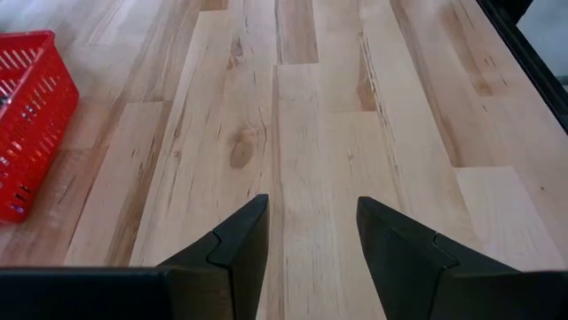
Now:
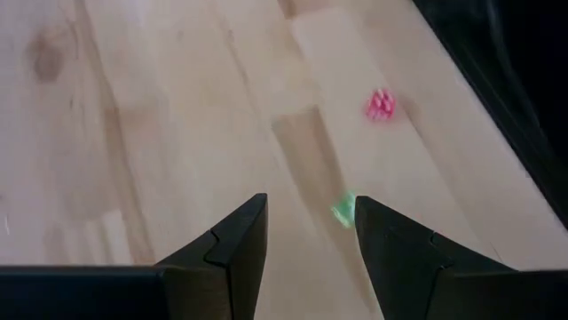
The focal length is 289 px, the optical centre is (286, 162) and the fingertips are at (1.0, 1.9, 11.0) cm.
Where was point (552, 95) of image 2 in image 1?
out of view
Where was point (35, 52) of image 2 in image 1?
[233, 142]
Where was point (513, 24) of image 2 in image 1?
out of view
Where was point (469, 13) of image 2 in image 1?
out of view
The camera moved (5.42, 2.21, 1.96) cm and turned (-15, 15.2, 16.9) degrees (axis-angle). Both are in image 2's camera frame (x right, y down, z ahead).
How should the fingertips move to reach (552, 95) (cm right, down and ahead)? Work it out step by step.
Same point in image 1: out of view, so can't triangulate
Depth by eye: about 18.5 cm
Right of the camera: about 17.3 cm
Down from the camera: about -4.4 cm
From the fingertips = (right, down, depth) - fingertips = (17.3, -4.4, 18.5) - (1.0, 1.9, 11.0) = (16.3, -6.3, 7.5) cm
If I closed now, would that point be between the fingertips? no
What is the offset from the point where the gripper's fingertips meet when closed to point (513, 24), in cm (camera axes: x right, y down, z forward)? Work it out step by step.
Same point in image 1: out of view, so can't triangulate
Depth by eye: about 18.5 cm
Right of the camera: about 14.8 cm
Down from the camera: about -9.0 cm
From the fingertips = (right, down, depth) - fingertips = (14.8, -9.0, 18.5) - (1.0, 1.9, 11.0) = (13.8, -10.9, 7.5) cm
If I closed now, would that point be between the fingertips? no
